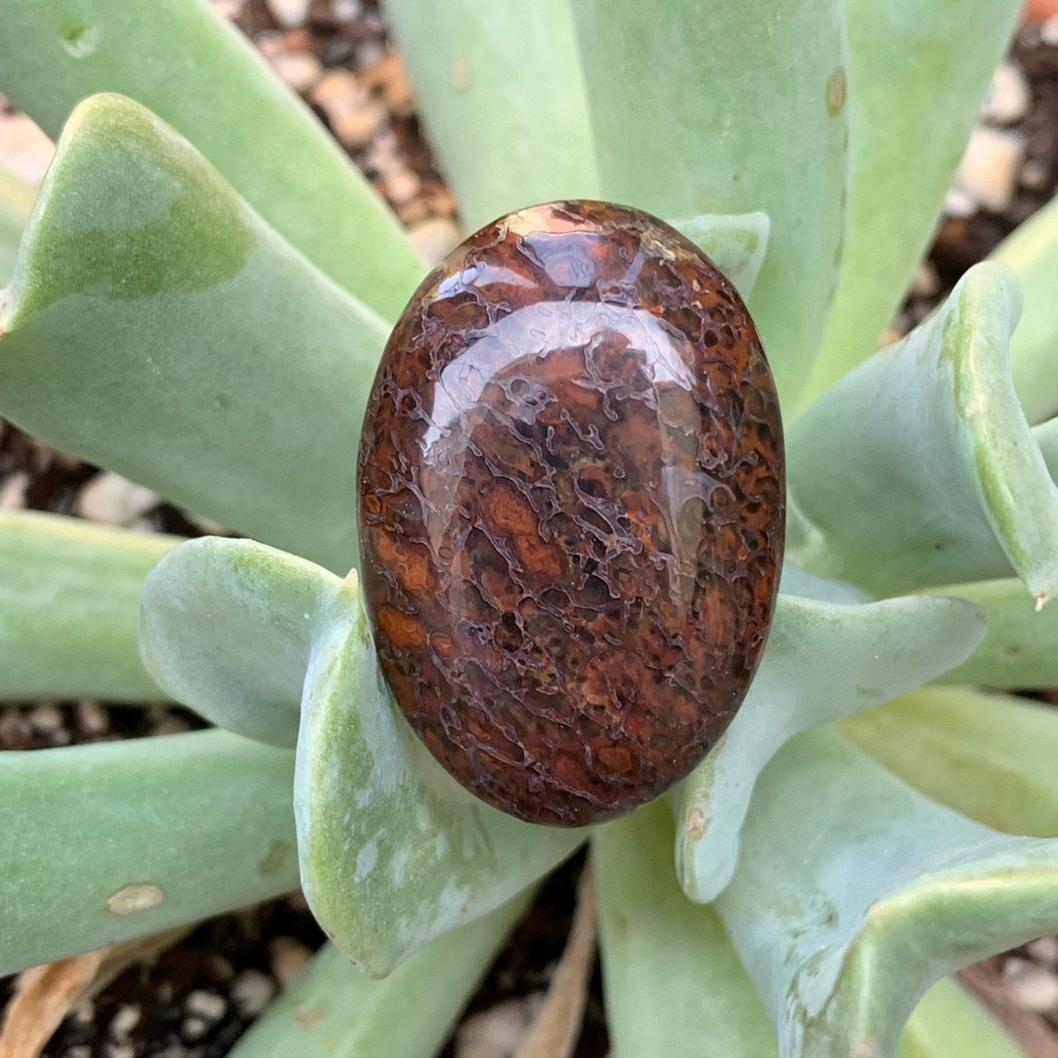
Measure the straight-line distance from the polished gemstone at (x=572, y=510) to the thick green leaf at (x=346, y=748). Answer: 1.8 centimetres.
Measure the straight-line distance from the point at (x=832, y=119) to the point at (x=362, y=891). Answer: 6.0 centimetres.
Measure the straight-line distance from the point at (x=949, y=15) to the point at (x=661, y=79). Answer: 2.8 centimetres.
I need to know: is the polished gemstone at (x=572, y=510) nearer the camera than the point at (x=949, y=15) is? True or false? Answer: True.
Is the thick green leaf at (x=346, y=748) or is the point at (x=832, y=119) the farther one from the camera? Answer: The point at (x=832, y=119).
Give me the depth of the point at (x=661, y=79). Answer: 11.4 centimetres.
